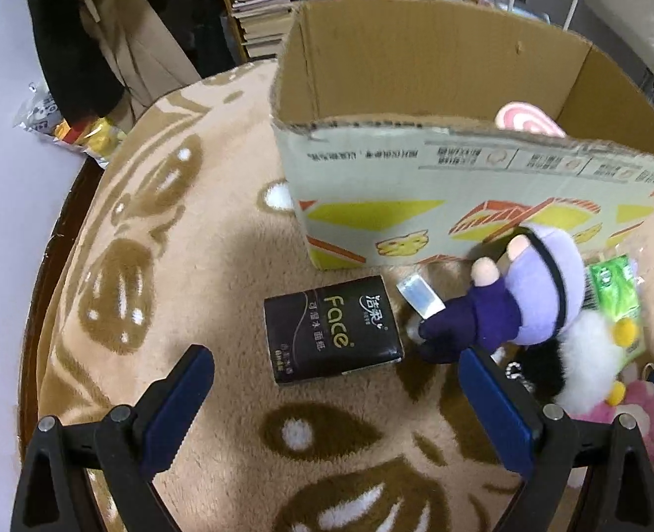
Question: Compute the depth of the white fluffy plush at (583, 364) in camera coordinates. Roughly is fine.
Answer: The camera is 4 in from the white fluffy plush at (583, 364).

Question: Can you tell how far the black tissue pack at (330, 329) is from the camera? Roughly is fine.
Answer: The depth is 6 in.

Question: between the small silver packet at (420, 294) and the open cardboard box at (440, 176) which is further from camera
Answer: The small silver packet is more distant.

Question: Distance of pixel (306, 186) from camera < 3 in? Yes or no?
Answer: No.

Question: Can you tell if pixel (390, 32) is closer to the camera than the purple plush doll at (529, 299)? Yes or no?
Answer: No.

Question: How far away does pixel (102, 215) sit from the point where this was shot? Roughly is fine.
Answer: It's roughly 10 in from the lens.

